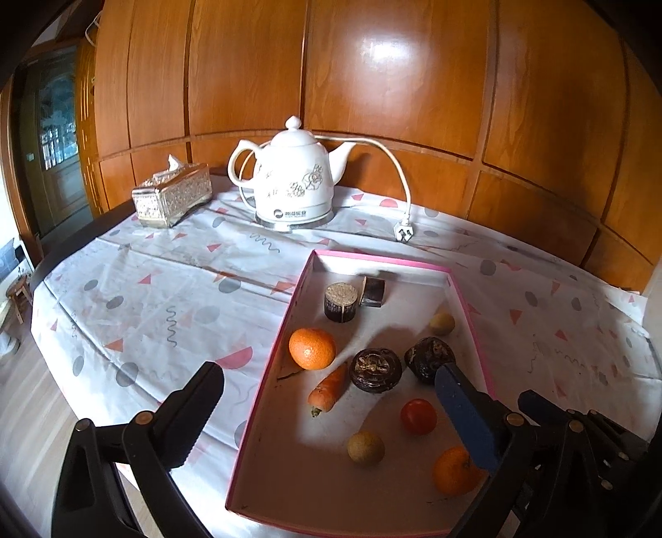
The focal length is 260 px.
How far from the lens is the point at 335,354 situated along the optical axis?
212 mm

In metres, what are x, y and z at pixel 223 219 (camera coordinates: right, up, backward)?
(-0.202, 0.131, -0.448)

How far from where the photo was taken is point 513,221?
17.60 inches

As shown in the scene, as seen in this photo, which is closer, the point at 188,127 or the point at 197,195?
the point at 197,195

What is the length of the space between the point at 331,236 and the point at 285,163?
0.479 ft

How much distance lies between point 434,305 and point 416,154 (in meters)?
0.34

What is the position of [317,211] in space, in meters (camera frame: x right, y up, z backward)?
(-0.020, 0.137, -0.441)

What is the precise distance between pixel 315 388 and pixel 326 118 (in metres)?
0.52

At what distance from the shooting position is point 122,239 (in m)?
0.41

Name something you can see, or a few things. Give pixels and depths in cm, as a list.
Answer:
- carrot (329, 389): 18.5 cm
- pink tray (269, 397): 19.1 cm
- tissue box (172, 194): 42.7 cm
- red tomato (419, 416): 16.4 cm
- white kettle (296, 177): 38.5 cm
- cloth (137, 298): 27.9 cm

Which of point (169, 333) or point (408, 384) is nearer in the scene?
point (408, 384)

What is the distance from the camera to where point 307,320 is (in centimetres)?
26.6

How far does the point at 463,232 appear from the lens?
0.48 meters

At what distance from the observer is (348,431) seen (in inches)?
6.91

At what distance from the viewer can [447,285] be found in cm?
31.2

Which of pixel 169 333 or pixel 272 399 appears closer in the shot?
pixel 272 399

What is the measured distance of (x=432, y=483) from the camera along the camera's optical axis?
13.8 cm

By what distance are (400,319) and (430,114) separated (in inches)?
16.27
